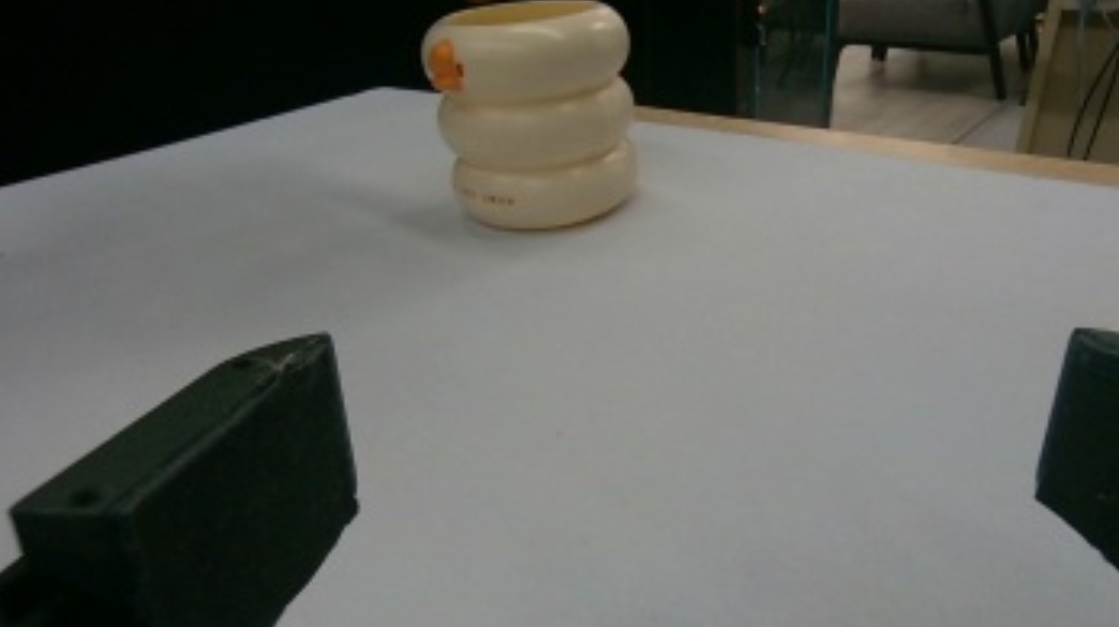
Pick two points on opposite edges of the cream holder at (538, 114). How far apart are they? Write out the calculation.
True span ≈ 9.7 cm
Opposite edges: (439, 120), (631, 110)
Span in pixels = √((631 - 439)² + (120 - 110)²) = 192 px
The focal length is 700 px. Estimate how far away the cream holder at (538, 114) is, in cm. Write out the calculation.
Depth = focal length · true span / span in pixels = 700 · 9.7 / 192 = 35.4 cm
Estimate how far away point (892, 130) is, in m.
2.84
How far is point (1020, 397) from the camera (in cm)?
22.8
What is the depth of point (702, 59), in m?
1.56
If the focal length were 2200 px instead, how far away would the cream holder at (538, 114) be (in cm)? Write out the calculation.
Depth = focal length · true span / span in pixels = 2200 · 9.7 / 192 = 111.1 cm
